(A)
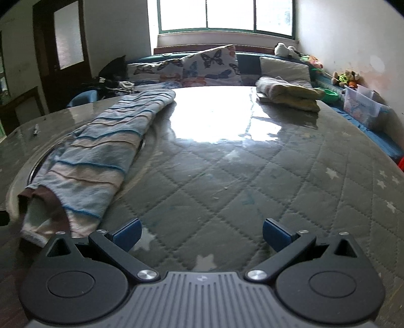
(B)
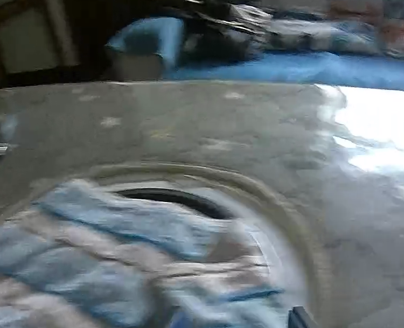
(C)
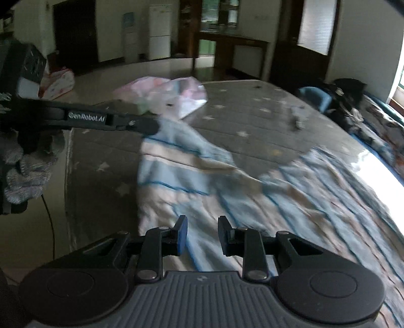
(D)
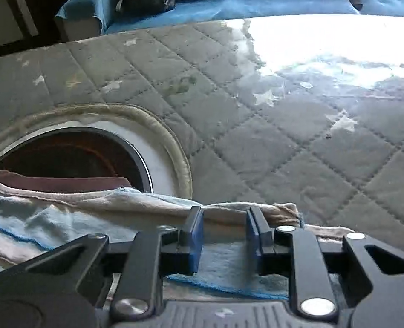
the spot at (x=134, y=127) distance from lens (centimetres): 29.7
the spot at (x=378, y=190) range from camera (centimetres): 19.3
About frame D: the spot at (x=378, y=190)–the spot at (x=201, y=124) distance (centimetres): 15.6
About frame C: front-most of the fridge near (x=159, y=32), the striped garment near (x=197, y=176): striped garment
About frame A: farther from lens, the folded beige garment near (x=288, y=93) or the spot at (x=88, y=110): spot at (x=88, y=110)
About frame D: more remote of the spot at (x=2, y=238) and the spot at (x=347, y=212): spot at (x=2, y=238)
